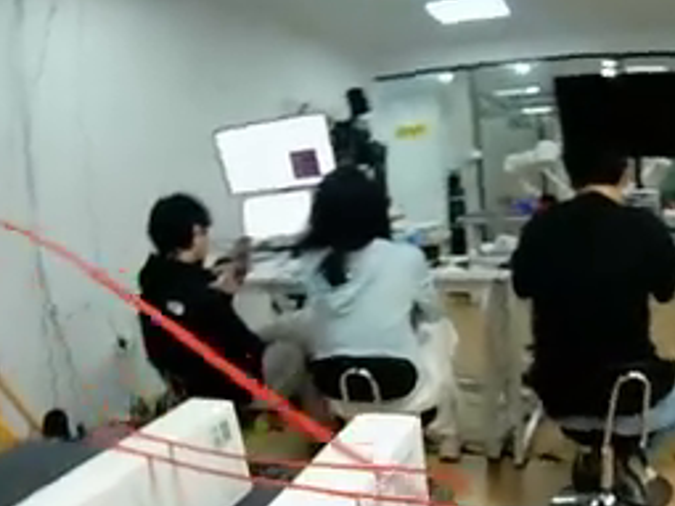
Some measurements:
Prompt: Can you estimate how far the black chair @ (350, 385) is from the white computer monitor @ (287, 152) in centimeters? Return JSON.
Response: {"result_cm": 149.4}

